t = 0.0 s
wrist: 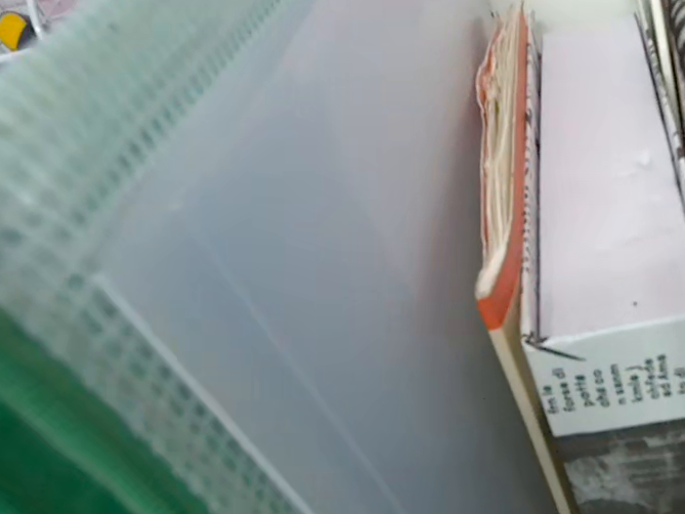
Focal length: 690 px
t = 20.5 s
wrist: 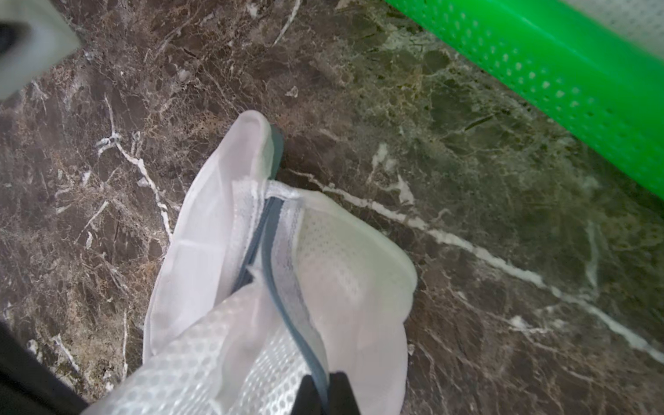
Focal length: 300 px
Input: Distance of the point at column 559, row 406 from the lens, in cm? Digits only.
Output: 16.0
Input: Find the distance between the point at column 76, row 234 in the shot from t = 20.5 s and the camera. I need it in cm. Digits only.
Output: 27.7
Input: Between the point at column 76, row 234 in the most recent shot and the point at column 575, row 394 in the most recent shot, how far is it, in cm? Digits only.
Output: 40.4
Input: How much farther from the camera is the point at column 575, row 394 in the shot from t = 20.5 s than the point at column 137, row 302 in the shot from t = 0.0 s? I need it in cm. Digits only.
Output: 8.9
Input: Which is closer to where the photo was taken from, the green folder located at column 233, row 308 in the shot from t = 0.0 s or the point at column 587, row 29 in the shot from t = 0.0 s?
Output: green folder located at column 233, row 308 in the shot from t = 0.0 s
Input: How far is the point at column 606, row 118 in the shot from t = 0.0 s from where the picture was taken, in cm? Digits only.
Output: 19.6
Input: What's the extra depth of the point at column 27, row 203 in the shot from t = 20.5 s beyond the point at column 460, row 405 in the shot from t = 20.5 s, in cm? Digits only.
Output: 13.1
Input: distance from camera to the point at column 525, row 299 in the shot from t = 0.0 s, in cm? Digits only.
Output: 14.1
